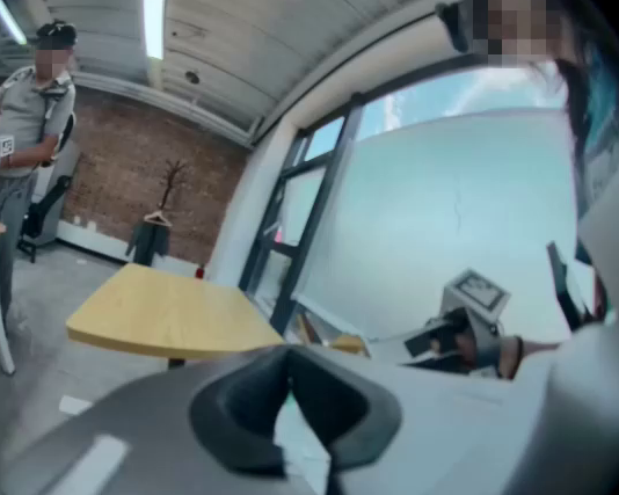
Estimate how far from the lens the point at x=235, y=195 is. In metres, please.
2.379m from the camera.
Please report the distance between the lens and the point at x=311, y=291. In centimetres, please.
Close to 112.6cm.
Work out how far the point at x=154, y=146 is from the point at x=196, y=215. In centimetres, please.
I get 121.1cm.
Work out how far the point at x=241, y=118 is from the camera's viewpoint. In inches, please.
It's roughly 91.0in from the lens.
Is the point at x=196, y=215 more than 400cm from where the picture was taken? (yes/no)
No.
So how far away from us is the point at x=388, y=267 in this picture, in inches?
32.3in from the camera.
